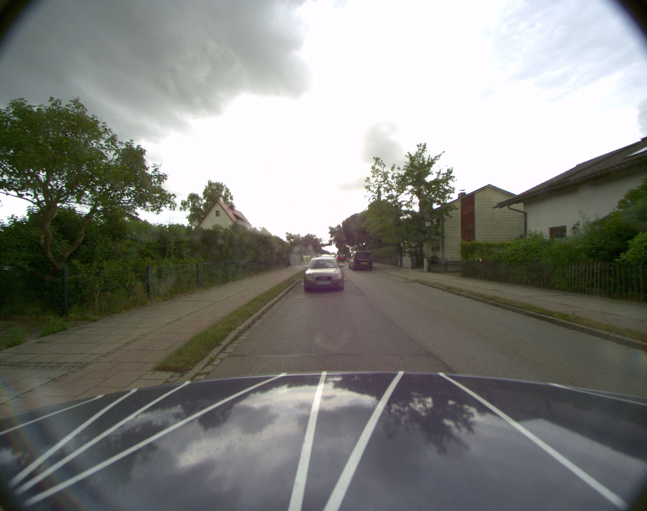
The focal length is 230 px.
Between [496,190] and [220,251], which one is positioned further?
[496,190]

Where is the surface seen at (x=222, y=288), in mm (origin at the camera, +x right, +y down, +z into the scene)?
(-4716, 1411, 10471)

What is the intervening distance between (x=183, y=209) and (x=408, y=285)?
47.8 metres

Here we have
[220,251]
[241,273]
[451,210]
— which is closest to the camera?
[220,251]

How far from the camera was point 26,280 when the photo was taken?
5796mm

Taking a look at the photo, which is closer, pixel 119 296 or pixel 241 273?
pixel 119 296

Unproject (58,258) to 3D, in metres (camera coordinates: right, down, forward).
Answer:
(-7.82, 0.03, 6.68)

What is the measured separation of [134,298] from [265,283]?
681 centimetres

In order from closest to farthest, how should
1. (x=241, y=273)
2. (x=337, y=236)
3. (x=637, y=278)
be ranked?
(x=637, y=278) → (x=241, y=273) → (x=337, y=236)

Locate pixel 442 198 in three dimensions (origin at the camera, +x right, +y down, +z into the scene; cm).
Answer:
(1138, -572, 2198)

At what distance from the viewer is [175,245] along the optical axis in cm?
982

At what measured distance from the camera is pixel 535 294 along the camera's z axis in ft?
26.9

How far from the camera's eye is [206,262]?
11.0 meters

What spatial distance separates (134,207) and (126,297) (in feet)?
8.89

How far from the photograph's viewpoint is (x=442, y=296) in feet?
28.6

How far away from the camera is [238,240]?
1482cm

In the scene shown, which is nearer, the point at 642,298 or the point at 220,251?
the point at 642,298

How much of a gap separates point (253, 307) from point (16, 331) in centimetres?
460

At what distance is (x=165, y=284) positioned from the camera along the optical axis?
306 inches

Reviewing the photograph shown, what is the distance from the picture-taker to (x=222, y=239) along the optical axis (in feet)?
40.9

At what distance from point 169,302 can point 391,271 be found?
1755 cm

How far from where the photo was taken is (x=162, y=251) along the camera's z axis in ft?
30.2

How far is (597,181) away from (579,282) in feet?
20.1
